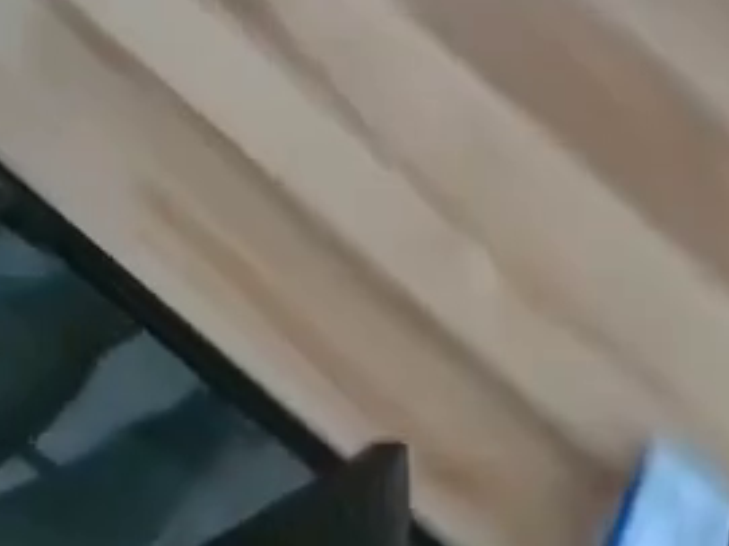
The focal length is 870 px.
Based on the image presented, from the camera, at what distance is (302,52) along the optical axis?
1.078ft

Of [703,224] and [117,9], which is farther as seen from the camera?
[117,9]

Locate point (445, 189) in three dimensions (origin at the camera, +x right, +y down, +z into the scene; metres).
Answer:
(0.031, -0.030, 0.323)

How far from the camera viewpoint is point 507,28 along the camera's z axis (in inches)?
11.31

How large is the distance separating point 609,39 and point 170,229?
209mm

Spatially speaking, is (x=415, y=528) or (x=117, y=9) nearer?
(x=117, y=9)

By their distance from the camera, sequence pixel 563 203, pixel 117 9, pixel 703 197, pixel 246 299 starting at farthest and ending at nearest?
1. pixel 246 299
2. pixel 117 9
3. pixel 563 203
4. pixel 703 197

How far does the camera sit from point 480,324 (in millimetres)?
340

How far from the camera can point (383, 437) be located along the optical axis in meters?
0.389

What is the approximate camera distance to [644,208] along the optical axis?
0.947 ft

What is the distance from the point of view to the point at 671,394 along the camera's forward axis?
311mm

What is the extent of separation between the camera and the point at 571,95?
11.24 inches

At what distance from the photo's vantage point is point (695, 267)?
288 mm

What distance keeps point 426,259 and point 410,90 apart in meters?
0.065

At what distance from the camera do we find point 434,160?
1.050 ft

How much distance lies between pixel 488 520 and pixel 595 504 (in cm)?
5.3

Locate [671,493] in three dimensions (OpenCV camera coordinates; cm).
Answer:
(11.3, 8.1, 30.4)

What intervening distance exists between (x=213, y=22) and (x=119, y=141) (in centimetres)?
7.5

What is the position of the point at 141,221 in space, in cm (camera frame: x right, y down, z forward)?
(-9.4, -2.1, 40.2)

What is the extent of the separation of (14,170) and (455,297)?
8.47 inches

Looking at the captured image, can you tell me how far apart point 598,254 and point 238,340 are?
17.6 centimetres

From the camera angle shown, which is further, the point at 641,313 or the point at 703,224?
the point at 641,313

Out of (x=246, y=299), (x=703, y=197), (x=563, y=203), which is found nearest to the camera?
(x=703, y=197)
